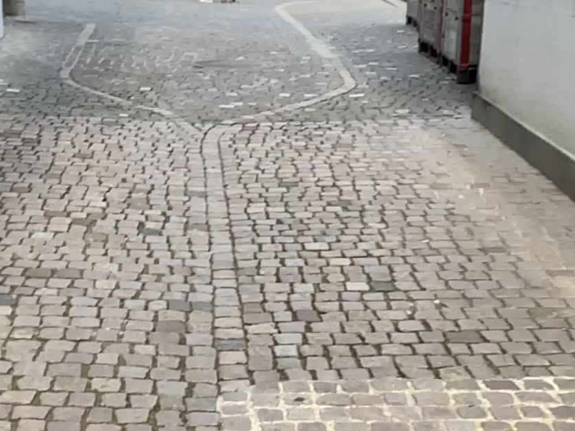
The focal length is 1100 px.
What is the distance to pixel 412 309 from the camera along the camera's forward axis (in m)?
3.91

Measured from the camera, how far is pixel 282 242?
4.63 metres

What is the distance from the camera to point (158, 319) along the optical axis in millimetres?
3744

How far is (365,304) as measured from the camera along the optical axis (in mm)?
3951

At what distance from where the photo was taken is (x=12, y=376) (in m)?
3.23
